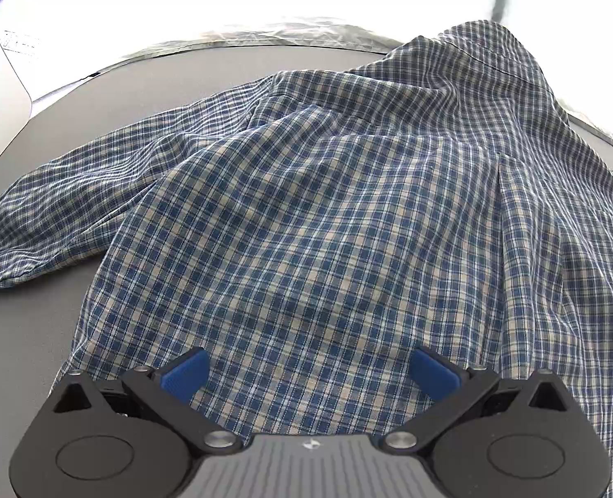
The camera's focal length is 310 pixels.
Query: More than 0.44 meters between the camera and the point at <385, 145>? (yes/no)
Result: no
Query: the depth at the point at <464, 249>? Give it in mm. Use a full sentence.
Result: The point at <464, 249> appears at a camera distance of 169 millimeters.
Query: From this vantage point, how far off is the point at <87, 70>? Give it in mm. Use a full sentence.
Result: The point at <87, 70> is at a depth of 398 millimeters.
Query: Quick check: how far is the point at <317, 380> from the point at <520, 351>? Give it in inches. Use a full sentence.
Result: The real-world distance between the point at <317, 380> and the point at <520, 351> is approximately 4.1 inches.
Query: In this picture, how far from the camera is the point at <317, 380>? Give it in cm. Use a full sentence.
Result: The point at <317, 380> appears at a camera distance of 13.6 centimeters.
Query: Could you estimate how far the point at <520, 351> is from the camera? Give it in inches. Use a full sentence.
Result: In this image, the depth of the point at <520, 351> is roughly 4.7 inches.
